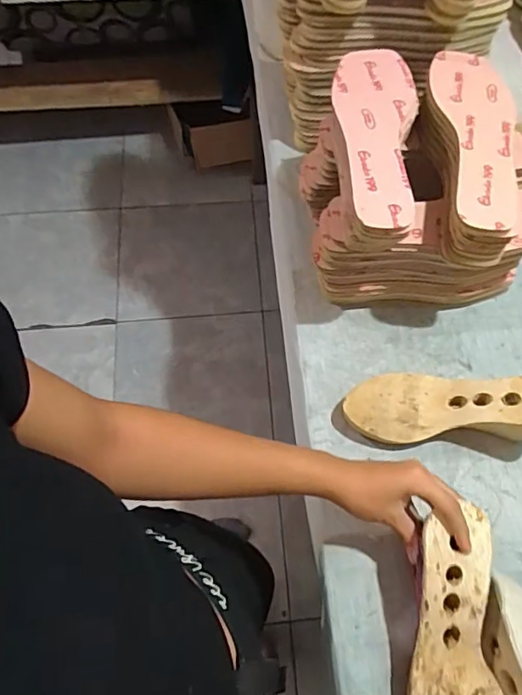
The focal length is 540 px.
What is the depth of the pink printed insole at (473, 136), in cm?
54.2
